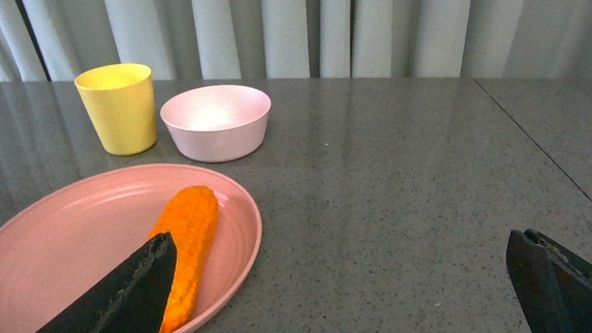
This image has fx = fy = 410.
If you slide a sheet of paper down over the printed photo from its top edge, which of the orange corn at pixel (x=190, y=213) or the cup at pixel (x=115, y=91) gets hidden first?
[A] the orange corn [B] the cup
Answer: B
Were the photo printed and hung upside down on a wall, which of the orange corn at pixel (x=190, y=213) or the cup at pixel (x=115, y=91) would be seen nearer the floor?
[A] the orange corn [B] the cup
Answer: B
